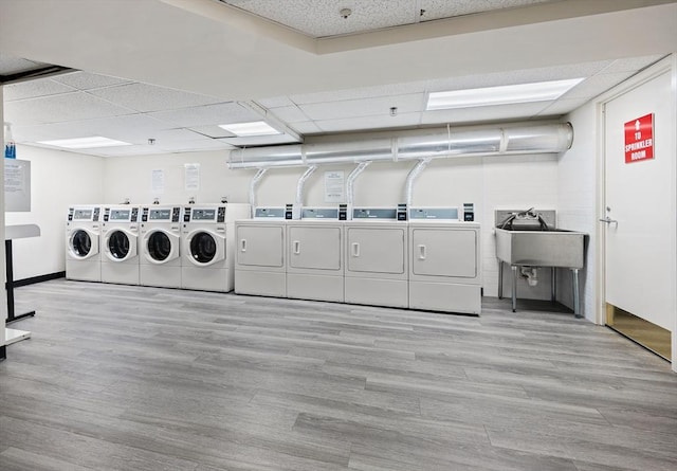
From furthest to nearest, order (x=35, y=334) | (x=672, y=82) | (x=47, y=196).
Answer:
(x=47, y=196) > (x=35, y=334) > (x=672, y=82)

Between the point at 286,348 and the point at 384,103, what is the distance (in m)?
2.50

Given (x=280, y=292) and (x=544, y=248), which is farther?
(x=280, y=292)

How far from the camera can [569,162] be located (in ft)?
11.4

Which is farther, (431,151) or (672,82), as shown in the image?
(431,151)

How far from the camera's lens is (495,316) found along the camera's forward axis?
128 inches

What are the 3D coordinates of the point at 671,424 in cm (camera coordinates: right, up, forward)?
(169, -96, 155)

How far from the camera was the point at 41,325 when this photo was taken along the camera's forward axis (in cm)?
295

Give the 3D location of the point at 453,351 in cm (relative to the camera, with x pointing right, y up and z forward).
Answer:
(91, -92, 241)

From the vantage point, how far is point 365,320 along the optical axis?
316 centimetres

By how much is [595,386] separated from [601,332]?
120 cm

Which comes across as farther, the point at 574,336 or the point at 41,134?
the point at 41,134

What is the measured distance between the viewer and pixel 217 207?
438 centimetres

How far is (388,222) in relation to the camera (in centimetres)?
365

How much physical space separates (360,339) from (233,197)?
3.38 meters

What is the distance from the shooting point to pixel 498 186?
155 inches

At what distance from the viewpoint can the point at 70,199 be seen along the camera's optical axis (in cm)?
520

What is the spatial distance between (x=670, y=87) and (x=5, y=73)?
16.2 feet

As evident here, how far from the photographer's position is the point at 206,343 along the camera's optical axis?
2564 millimetres

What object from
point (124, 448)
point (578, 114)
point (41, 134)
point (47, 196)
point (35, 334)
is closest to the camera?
point (124, 448)

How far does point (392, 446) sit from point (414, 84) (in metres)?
2.59

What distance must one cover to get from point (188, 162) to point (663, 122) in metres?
5.78

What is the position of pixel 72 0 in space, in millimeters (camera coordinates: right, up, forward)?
(-1187, 1048, 1357)
